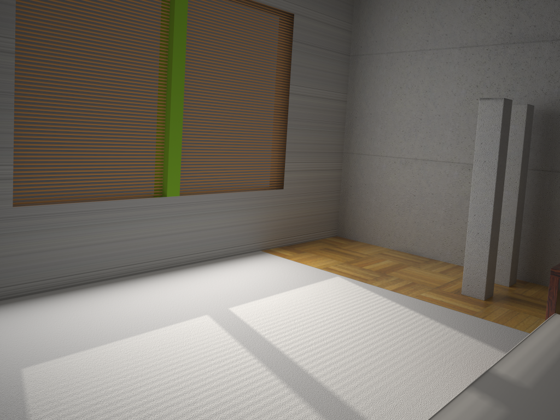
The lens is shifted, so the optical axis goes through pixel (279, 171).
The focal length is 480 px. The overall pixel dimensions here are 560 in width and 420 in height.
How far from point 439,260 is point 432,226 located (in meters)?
0.37

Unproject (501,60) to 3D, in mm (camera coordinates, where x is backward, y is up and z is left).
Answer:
(-4833, 1103, -2217)

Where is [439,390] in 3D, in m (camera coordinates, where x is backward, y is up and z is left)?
(-2.55, -1.16, -0.84)

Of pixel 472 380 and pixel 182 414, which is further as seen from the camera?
pixel 472 380

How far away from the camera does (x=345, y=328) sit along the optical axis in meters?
3.30

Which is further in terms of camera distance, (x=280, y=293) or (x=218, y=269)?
(x=218, y=269)

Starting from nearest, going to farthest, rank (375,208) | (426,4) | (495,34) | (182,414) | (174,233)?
(182,414), (174,233), (495,34), (426,4), (375,208)

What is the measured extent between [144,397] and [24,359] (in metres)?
0.79

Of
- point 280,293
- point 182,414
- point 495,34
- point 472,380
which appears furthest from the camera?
point 495,34

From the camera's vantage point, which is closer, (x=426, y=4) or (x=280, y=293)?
(x=280, y=293)

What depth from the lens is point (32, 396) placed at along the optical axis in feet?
7.46

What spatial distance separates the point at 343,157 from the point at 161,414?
4.41m

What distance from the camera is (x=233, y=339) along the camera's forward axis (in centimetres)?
302

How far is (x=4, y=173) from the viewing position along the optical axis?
11.0ft

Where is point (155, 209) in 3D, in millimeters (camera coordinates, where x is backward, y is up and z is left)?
(-4259, -333, 1096)

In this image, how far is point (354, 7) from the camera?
6.03m

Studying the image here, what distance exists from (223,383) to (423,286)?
245 centimetres

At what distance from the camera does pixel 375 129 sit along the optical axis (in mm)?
5854

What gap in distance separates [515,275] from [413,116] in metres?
1.98

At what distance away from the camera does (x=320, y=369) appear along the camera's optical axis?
270 centimetres

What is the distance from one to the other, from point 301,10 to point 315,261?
275cm

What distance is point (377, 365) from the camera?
9.17 feet

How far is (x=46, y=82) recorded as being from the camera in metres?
3.56
